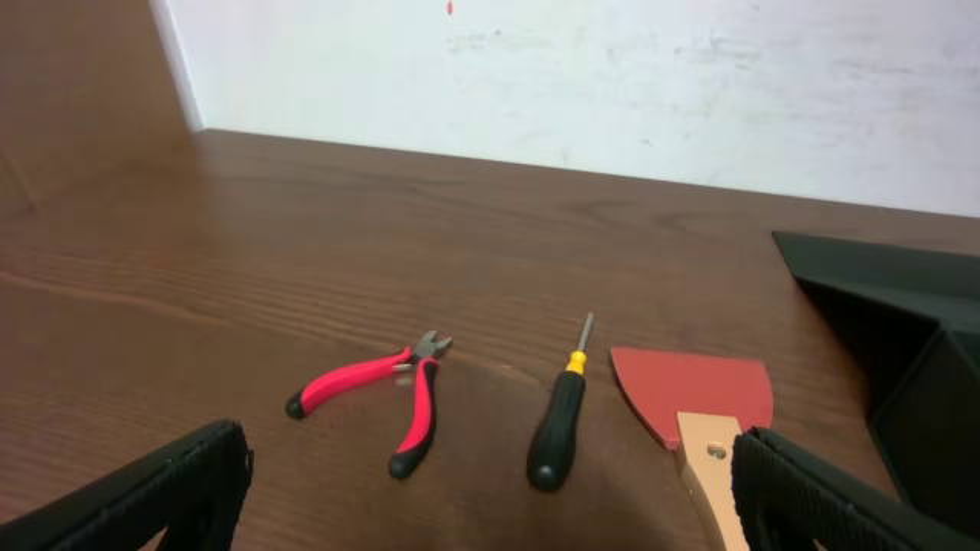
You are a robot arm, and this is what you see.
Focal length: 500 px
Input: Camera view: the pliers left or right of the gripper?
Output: Left.
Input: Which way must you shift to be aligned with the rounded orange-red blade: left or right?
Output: Right.
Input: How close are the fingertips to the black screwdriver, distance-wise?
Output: ~17.9 centimetres.
